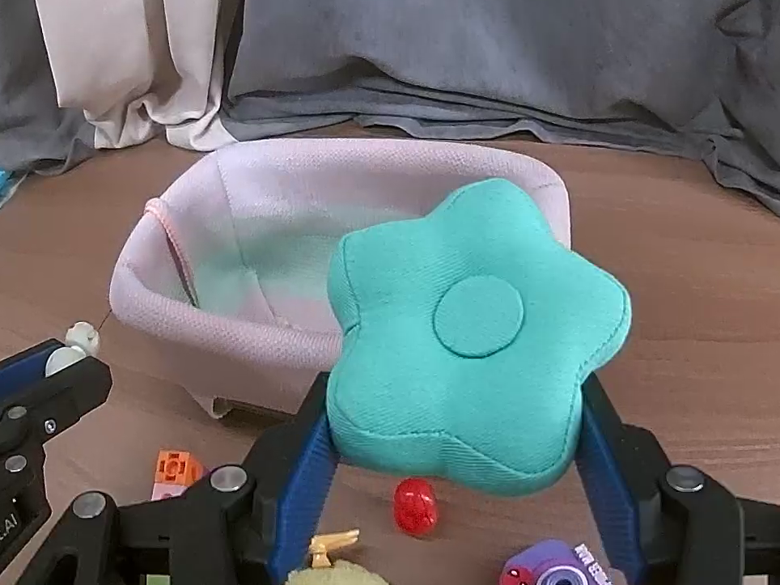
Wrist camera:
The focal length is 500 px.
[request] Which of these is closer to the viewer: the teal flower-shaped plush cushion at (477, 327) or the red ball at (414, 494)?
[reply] the teal flower-shaped plush cushion
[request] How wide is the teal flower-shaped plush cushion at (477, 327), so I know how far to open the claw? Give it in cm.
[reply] 7 cm
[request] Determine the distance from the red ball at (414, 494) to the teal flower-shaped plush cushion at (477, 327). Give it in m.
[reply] 0.15 m
